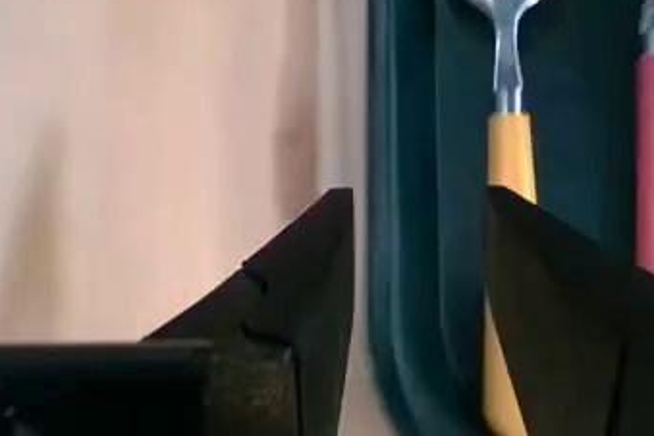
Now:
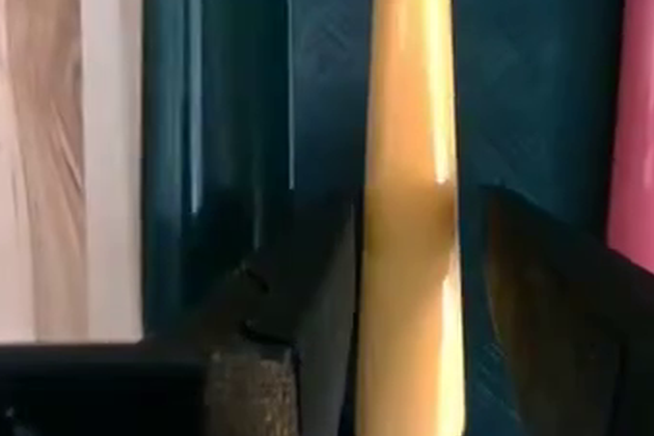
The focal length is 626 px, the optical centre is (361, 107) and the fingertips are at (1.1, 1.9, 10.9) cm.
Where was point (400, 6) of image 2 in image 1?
[504, 166]
